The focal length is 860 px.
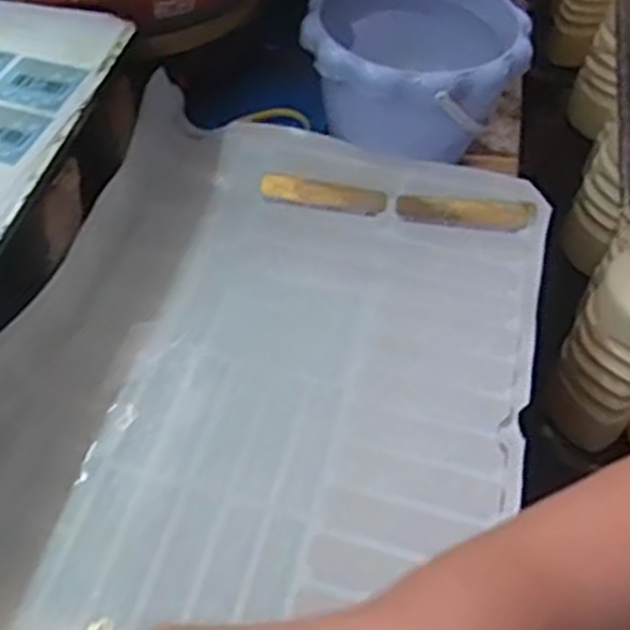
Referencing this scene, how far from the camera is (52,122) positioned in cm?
47.3

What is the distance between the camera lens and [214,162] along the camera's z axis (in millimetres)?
649

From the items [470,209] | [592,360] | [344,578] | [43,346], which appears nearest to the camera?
[344,578]

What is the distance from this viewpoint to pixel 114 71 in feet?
1.727

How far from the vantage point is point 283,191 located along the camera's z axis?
25.08 inches

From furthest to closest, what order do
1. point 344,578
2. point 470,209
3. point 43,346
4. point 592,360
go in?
point 592,360, point 470,209, point 43,346, point 344,578

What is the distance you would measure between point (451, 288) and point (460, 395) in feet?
0.291

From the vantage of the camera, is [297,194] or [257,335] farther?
[297,194]

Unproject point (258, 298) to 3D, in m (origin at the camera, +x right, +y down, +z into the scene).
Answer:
(-0.038, -0.011, 0.571)

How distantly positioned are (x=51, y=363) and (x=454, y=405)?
24.3 centimetres

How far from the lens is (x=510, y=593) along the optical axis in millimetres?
300

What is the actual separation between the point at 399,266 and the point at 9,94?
0.278 m

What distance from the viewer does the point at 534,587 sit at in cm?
30.4

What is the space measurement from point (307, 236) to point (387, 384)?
133 millimetres

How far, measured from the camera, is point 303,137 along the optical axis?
63.2cm

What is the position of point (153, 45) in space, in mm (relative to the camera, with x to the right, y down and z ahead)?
(-112, -187, 582)

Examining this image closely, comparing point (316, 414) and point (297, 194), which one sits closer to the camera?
point (316, 414)

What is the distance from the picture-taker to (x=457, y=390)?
53.9 centimetres

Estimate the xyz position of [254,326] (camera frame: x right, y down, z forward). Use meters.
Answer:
(-0.039, 0.007, 0.552)

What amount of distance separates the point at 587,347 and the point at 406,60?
11.56 inches

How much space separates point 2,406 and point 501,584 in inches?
11.72

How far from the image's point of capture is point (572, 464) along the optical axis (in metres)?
0.810

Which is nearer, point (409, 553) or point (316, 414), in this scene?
point (409, 553)
